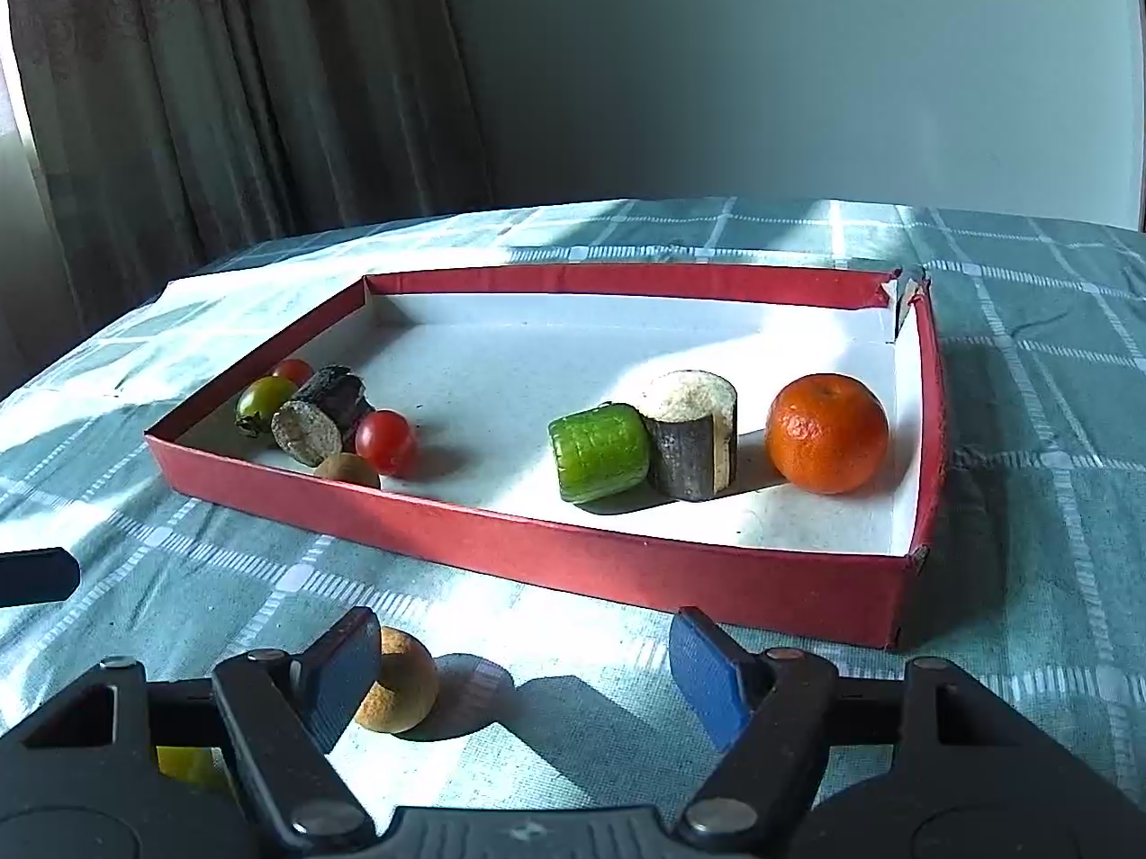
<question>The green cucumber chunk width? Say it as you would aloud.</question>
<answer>Thirty-two millimetres</answer>
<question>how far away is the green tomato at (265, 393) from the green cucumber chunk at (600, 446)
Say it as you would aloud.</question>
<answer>One hundred sixty-nine millimetres</answer>
